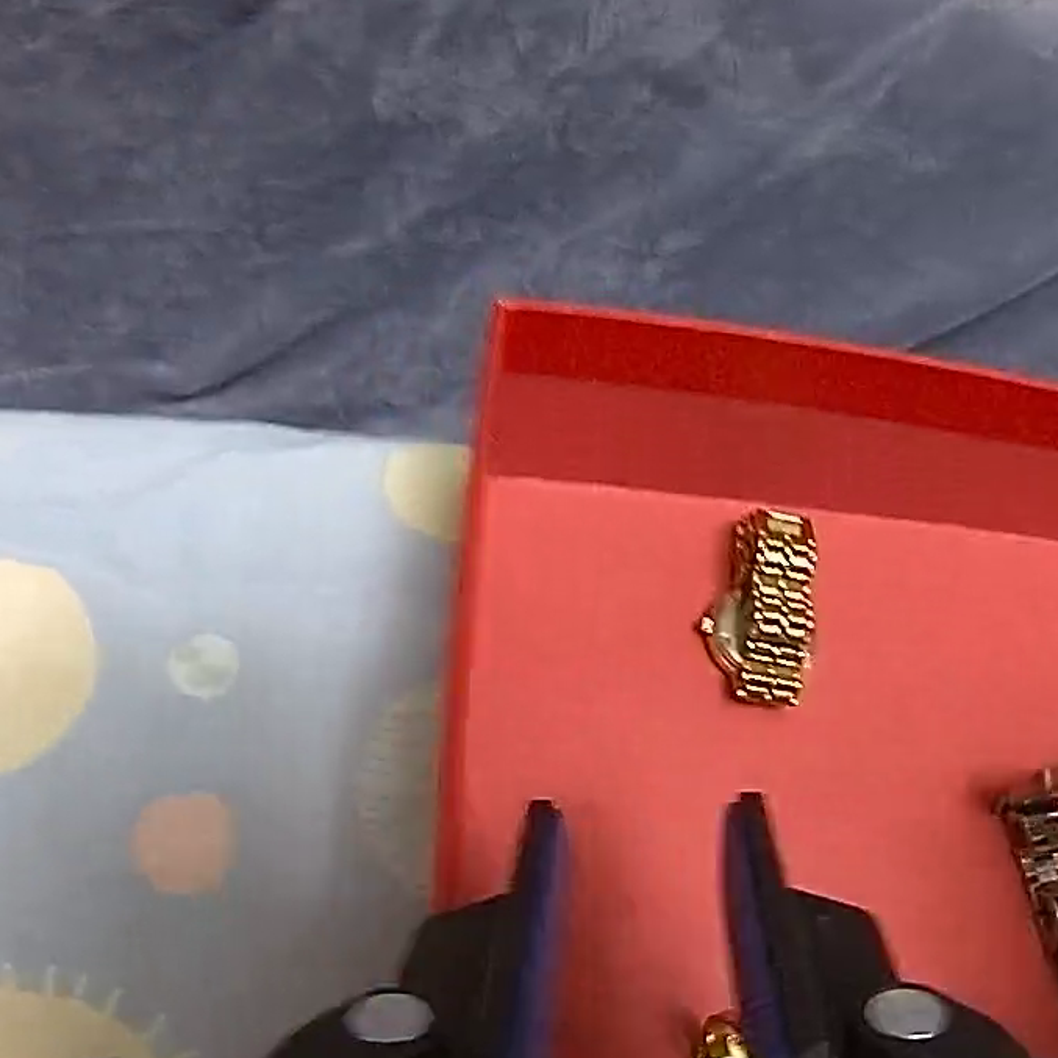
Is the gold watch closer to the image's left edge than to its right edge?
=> no
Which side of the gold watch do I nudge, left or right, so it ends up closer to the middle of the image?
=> right
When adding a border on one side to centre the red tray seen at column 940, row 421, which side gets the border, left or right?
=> right
